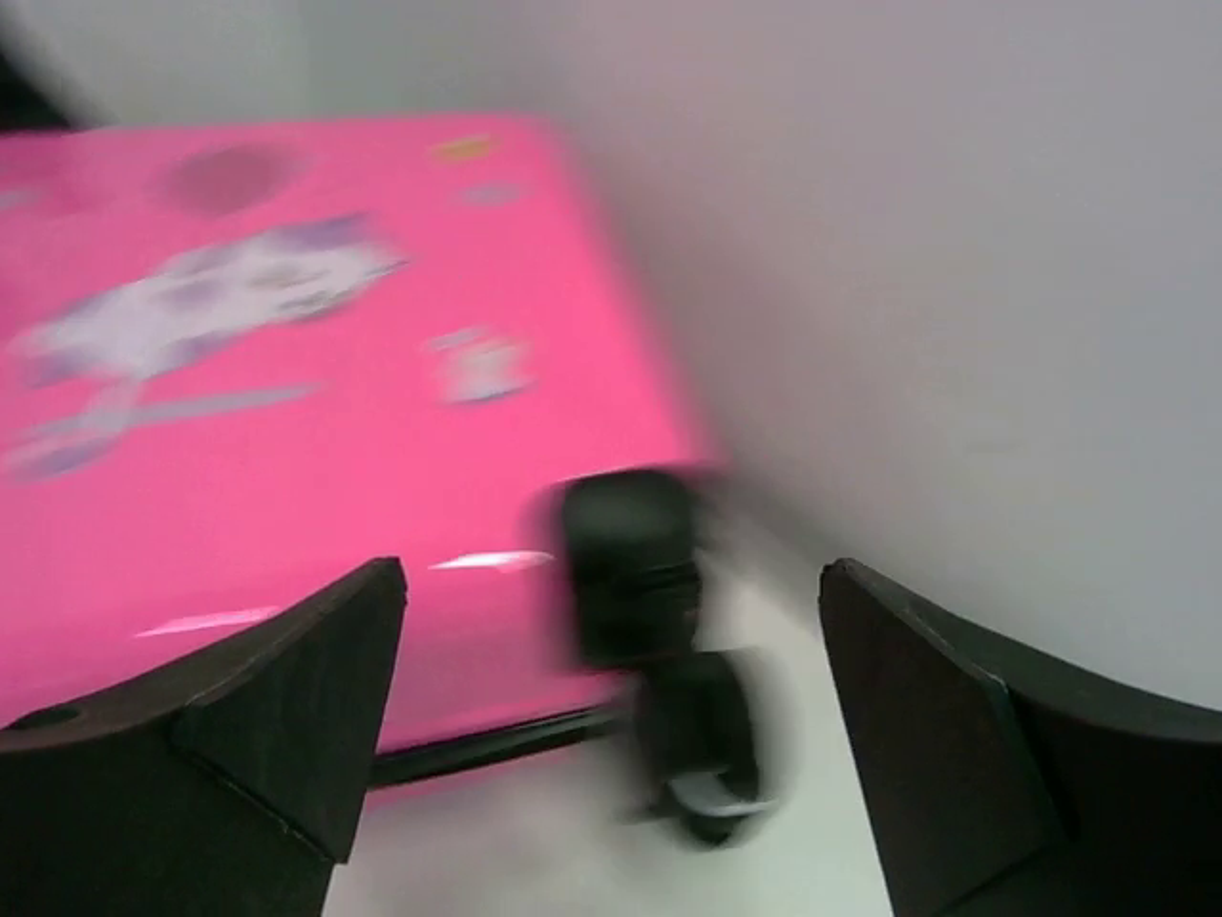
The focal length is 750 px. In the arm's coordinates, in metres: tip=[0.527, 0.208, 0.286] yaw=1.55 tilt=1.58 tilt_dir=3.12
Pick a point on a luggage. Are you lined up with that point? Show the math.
Luggage: at (289, 384)
Spot straight below the gripper: (615, 724)
Gap right in the image ≈ -0.122 m
Gap up in the image ≈ 0.126 m
Image right, in the arm's axes = (cos(yaw), sin(yaw)) = (cos(1.55), sin(1.55)) = (0.021, 1.000)
Image up, in the arm's axes = (-sin(yaw), cos(yaw)) = (-1.000, 0.021)
Move = gap right · image right + gap up · image up = -0.122 · (0.021, 1.000) + 0.126 · (-1.000, 0.021) = (-0.129, -0.119) m
Target = tip + move = (0.527, 0.208) + (-0.129, -0.119) = (0.398, 0.089) m
Length of the move = √((-0.129)² + (-0.119)²) = 0.176 m
Lined up (within 0.02 m)? 0.176 ≥ 0.02, so no
